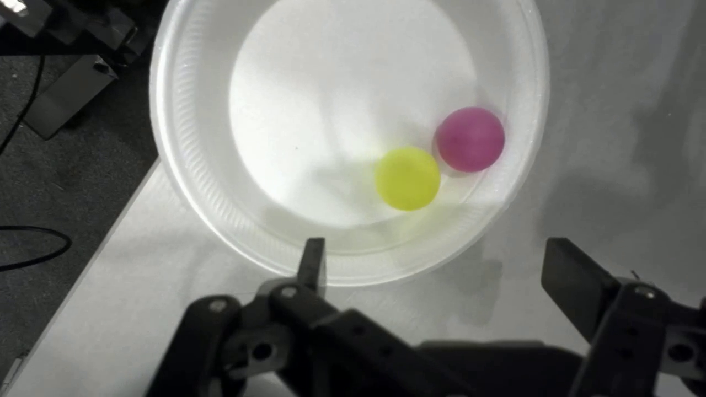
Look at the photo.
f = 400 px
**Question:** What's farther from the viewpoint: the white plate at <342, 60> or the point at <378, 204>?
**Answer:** The point at <378, 204>

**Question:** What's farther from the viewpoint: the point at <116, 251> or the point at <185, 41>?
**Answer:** The point at <116, 251>

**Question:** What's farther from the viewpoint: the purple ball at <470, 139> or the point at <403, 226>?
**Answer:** The point at <403, 226>

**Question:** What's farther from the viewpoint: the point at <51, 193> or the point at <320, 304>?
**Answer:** The point at <51, 193>

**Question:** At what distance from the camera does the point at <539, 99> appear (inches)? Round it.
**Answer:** ~10 inches

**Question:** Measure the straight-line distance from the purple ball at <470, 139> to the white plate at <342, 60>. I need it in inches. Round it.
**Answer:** ~4 inches

